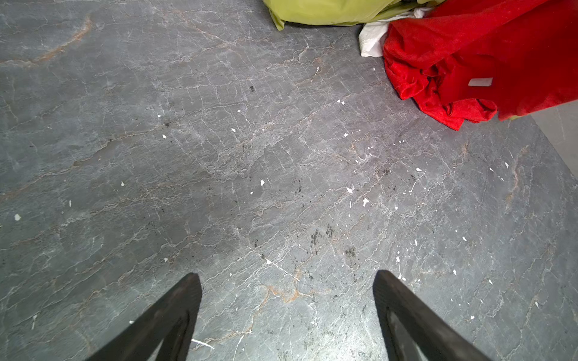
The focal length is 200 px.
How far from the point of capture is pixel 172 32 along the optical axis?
0.263 meters

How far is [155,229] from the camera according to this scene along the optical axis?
0.186m

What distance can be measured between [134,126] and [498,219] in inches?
19.95

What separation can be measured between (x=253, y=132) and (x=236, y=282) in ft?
0.503

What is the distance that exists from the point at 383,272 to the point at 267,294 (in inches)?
5.39

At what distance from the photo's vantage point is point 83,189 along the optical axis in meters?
0.181

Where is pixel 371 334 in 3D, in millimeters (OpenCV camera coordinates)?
(83, 155, 205)

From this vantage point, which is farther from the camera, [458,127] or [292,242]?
[458,127]

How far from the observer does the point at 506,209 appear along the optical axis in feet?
1.060

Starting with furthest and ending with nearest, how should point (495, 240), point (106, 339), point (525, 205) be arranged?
point (525, 205)
point (495, 240)
point (106, 339)

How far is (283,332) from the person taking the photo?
0.185 meters

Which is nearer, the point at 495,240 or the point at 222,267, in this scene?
the point at 222,267

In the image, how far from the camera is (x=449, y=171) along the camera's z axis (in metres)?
0.318

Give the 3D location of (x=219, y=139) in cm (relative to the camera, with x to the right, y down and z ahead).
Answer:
(-8.0, -3.4, 23.1)

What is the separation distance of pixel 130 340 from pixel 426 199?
0.330 m

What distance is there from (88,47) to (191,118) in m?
0.136

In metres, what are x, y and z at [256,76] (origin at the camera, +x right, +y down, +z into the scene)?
(-0.045, -0.121, 0.277)

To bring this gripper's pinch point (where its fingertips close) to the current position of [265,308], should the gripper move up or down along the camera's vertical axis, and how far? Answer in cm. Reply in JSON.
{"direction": "down", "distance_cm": 6.8}

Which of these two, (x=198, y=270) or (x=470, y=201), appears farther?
(x=470, y=201)

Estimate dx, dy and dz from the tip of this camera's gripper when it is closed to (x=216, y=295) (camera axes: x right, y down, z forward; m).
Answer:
(-0.064, 0.053, 0.087)

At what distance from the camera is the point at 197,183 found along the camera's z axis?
209mm

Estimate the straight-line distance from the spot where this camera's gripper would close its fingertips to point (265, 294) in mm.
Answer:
116

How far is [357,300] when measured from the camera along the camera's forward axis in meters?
0.213

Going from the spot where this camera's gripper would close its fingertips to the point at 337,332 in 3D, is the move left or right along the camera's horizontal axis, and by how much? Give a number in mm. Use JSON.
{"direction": "right", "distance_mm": 48}

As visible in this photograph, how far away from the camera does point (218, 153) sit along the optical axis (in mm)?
226

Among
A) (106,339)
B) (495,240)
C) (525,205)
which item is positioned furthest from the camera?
(525,205)

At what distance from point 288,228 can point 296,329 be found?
0.086 meters
